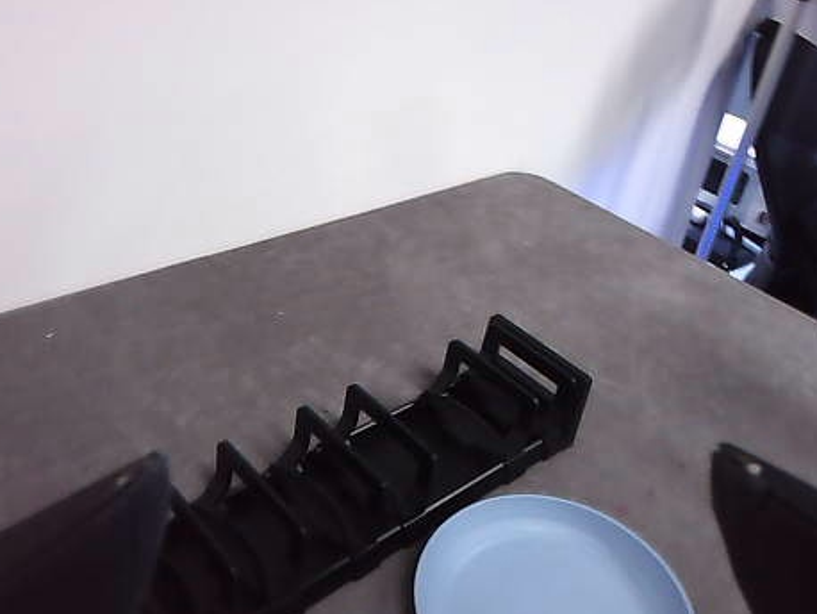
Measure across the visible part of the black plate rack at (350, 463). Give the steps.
Real span ≈ 12.6 cm
Edge pixels: (297, 414), (386, 554)
Apparent span = √((386 - 297)² + (554 - 414)²) = 166 px
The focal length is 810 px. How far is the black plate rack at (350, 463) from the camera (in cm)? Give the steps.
Depth = focal length · real span / apparent span = 810 · 12.6 / 166 = 61.5 cm
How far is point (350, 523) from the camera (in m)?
0.60
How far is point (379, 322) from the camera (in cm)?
86.3
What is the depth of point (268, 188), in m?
0.94
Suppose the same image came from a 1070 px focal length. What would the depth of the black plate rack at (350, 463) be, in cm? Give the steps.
Depth = focal length · real span / apparent span = 1070 · 12.6 / 166 = 81.2 cm
